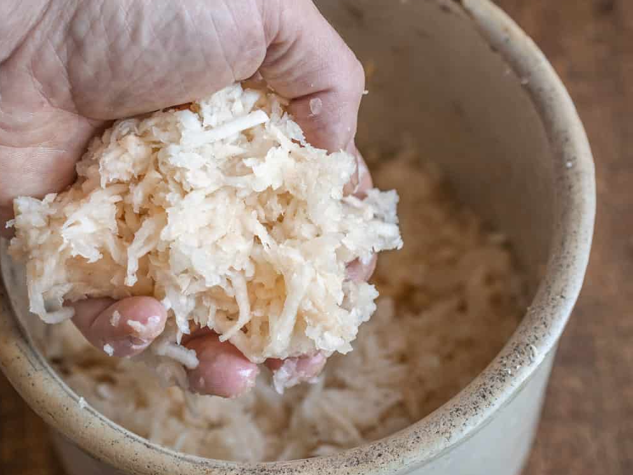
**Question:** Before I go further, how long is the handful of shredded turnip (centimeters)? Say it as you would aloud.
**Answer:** Twelve centimetres

